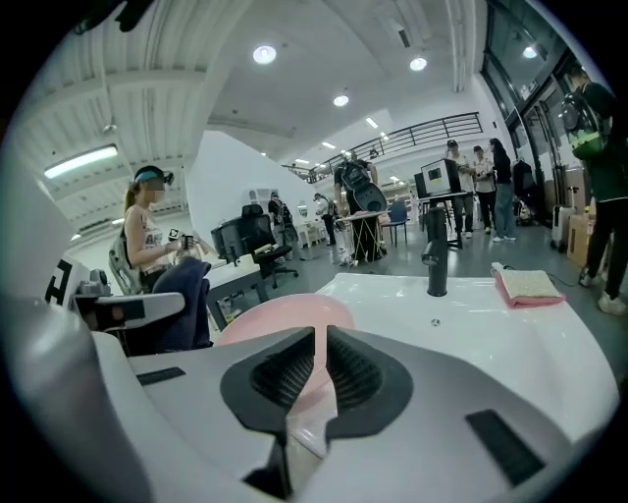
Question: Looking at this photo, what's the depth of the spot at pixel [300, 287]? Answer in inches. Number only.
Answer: 68.6

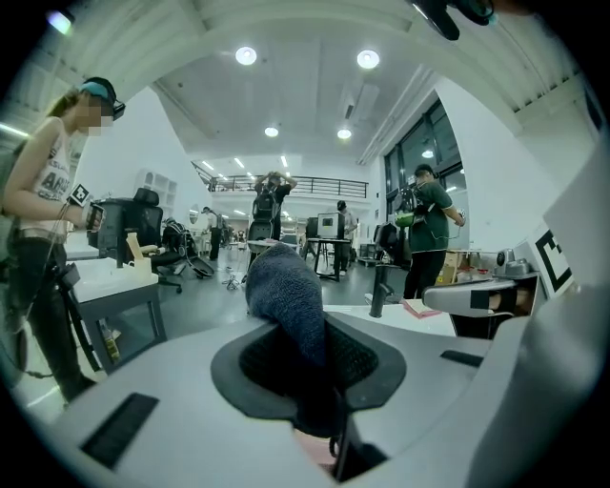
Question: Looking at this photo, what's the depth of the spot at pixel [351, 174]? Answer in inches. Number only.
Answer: 230.9

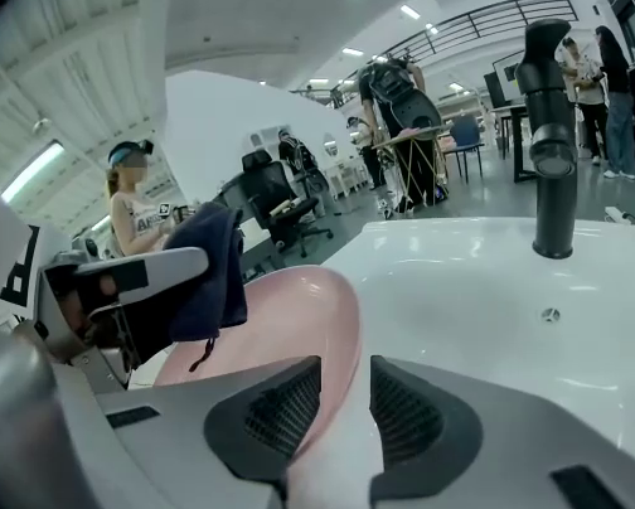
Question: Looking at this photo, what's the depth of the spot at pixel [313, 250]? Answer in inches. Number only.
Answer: 77.2

